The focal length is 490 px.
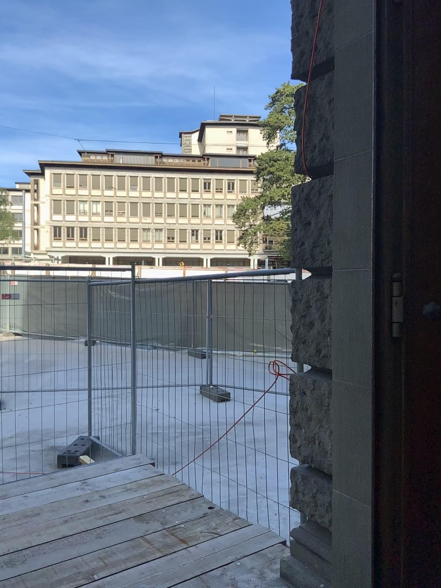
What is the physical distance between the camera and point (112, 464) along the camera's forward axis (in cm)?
445

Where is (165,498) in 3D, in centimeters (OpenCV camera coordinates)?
(-40, 157, 365)

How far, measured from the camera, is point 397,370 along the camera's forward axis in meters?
1.81

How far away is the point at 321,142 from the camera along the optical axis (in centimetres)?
236

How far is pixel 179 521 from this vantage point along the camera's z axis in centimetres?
330

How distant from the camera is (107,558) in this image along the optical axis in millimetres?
2852

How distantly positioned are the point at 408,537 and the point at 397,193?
122 centimetres

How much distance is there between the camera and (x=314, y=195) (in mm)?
2402

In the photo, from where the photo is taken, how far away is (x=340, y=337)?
7.54 ft

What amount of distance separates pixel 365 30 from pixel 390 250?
0.88m

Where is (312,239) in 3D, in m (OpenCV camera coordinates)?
(0.46, -0.24, 2.45)

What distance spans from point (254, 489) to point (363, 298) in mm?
2916

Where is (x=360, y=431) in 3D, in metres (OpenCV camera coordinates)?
(0.61, 0.63, 2.13)

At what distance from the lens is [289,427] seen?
104 inches

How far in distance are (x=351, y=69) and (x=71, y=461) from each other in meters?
4.26

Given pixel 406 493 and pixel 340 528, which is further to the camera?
pixel 340 528

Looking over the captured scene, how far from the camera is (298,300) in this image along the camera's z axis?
2.59 meters

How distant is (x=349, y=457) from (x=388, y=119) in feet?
4.71

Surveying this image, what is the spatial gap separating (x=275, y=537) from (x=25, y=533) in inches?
63.3
